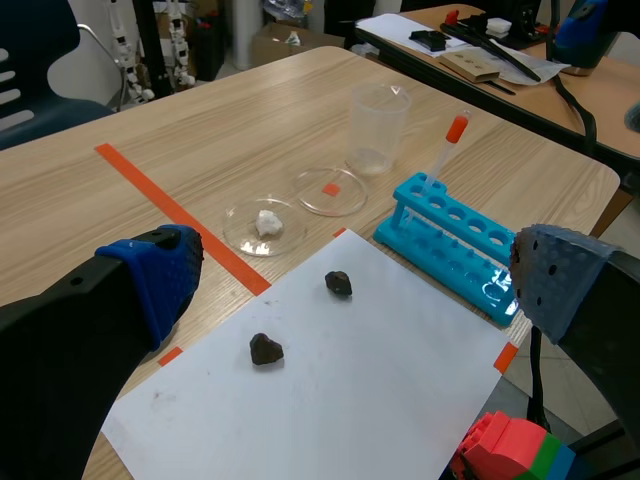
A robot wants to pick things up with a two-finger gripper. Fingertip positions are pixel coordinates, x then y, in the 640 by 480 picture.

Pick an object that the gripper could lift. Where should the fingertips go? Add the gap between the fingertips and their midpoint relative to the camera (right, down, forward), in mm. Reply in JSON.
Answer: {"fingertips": [[266, 331], [267, 376]], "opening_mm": 42, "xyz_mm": [-47, 88, 329]}

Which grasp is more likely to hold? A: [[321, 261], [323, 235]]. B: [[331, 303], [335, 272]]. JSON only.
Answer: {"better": "B", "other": "misses"}

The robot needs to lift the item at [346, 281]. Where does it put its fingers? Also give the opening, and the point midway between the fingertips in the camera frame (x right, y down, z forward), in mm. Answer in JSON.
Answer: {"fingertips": [[337, 309], [340, 268]], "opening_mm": 51, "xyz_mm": [15, 40, 384]}

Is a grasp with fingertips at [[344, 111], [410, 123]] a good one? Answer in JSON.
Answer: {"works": true}

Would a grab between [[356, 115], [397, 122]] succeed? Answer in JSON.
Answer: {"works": false, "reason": "too_narrow"}

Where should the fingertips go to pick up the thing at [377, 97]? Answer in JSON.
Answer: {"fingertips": [[341, 112], [412, 126]]}

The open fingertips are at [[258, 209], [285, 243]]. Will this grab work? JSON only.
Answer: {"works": true}

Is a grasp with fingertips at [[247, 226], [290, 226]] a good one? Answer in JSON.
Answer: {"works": true}

